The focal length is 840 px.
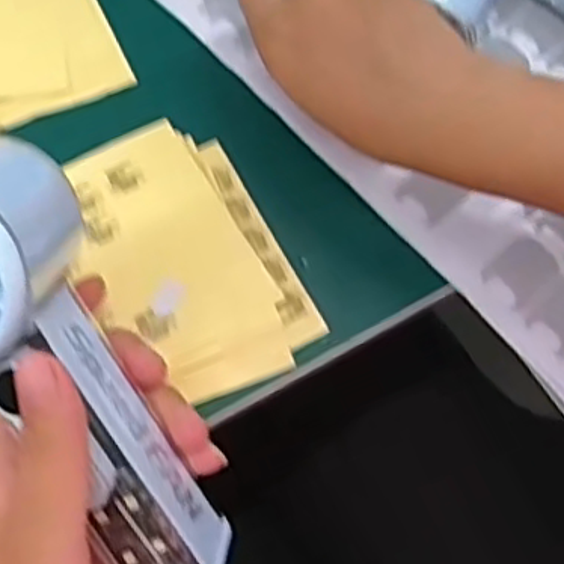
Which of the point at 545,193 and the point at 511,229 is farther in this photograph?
the point at 511,229

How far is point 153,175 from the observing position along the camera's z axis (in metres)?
0.383

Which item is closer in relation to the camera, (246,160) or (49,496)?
(49,496)

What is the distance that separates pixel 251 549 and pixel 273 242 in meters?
0.235

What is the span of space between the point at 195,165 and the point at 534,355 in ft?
0.564

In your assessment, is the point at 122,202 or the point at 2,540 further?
the point at 122,202

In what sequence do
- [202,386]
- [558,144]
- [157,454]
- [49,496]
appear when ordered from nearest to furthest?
[49,496]
[157,454]
[558,144]
[202,386]

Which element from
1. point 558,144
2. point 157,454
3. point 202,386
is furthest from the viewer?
point 202,386

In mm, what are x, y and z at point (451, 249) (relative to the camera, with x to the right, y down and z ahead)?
(76, -16, 390)

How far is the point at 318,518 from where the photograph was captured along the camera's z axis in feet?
1.752

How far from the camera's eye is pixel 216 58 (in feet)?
1.348

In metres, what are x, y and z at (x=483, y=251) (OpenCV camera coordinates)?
(0.090, -0.015, 0.392)

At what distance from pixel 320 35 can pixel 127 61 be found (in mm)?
115

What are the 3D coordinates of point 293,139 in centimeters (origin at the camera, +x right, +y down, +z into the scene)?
(0.5, -6.9, 40.3)

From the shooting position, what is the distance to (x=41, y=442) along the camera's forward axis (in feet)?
0.734

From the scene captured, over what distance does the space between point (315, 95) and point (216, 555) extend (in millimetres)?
183

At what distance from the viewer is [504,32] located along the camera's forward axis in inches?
16.95

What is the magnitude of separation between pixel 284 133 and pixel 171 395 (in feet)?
0.554

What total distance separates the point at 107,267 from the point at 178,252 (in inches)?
1.27

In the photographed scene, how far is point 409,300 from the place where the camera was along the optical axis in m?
0.384

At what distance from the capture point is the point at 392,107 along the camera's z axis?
0.332 m

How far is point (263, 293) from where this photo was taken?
372 mm

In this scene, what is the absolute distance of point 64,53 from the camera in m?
0.403
